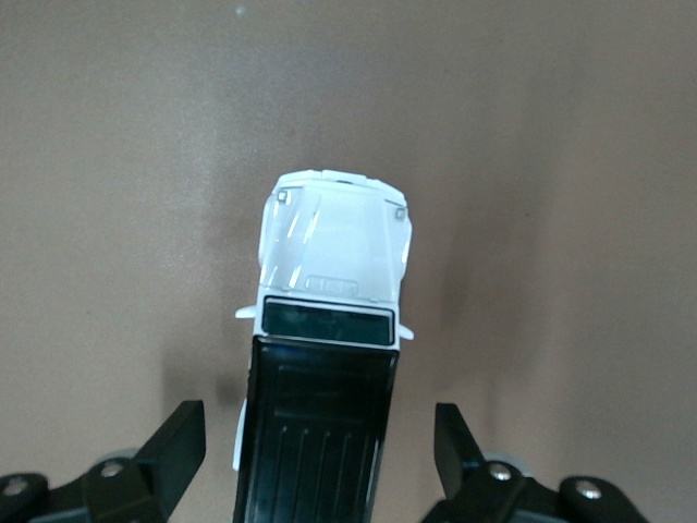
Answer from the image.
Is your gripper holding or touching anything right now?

No, nothing.

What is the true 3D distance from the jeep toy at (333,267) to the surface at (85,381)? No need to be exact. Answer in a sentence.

Measured point to point, the jeep toy at (333,267) and the surface at (85,381) are 12 cm apart.

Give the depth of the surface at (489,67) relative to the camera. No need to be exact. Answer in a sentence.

Relative to the camera, the surface at (489,67) sits at a depth of 17 cm.

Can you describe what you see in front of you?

I'm looking down at a toy vehicle on a plain, brownish surface with soft shadows and a faint sheen. The tips of my two black gripper fingers show at the bottom left and bottom right, on either side of it. Nothing else is lying on the surface.

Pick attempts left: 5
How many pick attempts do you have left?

5 pick attempts.

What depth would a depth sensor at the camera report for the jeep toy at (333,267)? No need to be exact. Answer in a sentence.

In camera coordinates, the jeep toy at (333,267) has a depth of 13 cm.

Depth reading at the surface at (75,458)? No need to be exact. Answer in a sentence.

The estimated depth of the surface at (75,458) from the camera is 17 cm.

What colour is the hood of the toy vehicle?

The hood is white.

